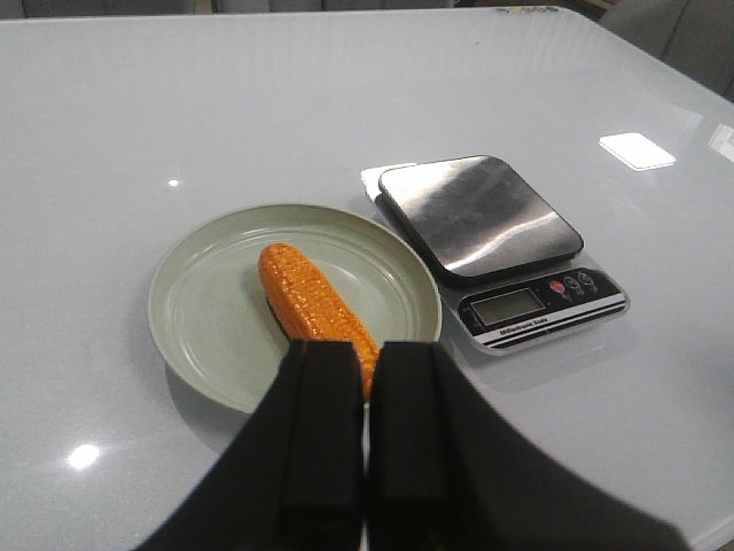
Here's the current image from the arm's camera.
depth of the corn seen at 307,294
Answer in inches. I'd say 14in.
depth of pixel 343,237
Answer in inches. I'd say 18in.
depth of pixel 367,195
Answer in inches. I'd say 20in.
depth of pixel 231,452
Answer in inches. I'd say 3in.
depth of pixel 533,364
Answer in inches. I'd say 16in.
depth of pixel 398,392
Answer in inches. I'd say 4in.
